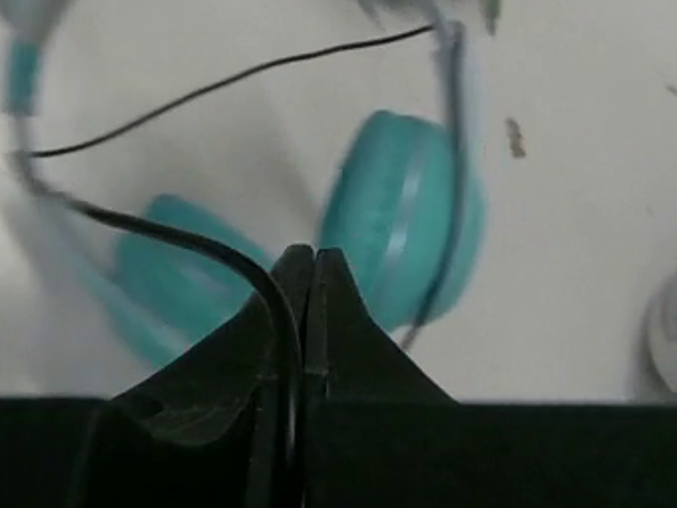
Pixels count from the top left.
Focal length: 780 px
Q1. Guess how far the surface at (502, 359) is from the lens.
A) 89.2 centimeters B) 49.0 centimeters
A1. B

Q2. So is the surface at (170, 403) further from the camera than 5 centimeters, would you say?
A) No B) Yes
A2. B

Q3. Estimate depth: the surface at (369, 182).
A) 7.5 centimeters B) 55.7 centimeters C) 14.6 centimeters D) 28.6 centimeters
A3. D

